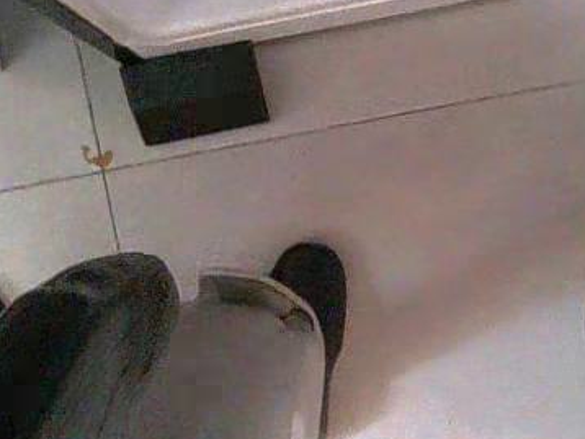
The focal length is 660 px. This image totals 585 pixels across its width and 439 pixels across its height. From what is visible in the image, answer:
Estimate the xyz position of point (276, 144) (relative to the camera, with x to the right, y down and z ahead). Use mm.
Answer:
(-14, -70, 624)

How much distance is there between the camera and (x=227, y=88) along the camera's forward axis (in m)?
0.59

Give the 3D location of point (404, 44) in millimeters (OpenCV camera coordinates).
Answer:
(105, -164, 613)

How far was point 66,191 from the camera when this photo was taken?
64.0 cm

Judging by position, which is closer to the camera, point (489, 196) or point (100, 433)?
point (100, 433)

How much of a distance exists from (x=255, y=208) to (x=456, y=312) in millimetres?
216

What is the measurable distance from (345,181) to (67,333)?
55.3 centimetres

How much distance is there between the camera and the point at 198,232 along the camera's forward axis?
63.3cm

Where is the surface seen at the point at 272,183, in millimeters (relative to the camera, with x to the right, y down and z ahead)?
(-18, -34, 626)

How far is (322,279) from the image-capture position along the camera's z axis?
594 mm

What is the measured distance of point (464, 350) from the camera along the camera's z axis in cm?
62.4

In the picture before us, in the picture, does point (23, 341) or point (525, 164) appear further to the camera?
point (525, 164)

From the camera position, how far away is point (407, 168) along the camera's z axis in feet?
2.03

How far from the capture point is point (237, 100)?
1.963 feet

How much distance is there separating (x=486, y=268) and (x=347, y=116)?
0.20m

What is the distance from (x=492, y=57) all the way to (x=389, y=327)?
0.27 metres

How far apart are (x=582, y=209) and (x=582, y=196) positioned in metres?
0.01

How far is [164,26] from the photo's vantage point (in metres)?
0.55

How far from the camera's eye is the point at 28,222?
2.107ft

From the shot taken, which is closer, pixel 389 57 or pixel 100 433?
pixel 100 433

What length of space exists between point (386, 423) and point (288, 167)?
10.39 inches
